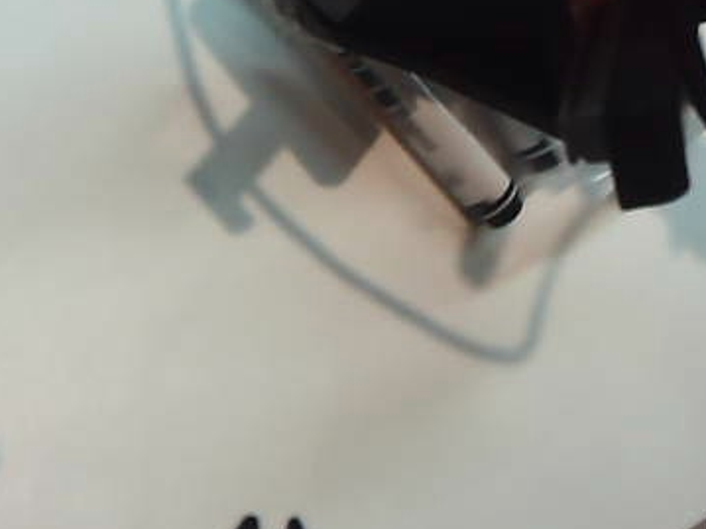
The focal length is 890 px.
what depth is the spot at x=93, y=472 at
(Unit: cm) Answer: Approximately 20.2 centimetres.
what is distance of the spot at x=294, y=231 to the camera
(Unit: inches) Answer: Maybe 9.4 inches.
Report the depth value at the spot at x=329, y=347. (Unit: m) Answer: 0.239 metres or so.
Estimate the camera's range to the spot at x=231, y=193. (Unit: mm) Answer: Maybe 229 millimetres.
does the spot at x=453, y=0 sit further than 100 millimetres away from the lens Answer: yep
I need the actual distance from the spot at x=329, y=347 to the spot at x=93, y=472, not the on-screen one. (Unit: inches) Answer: My estimate is 2.7 inches.
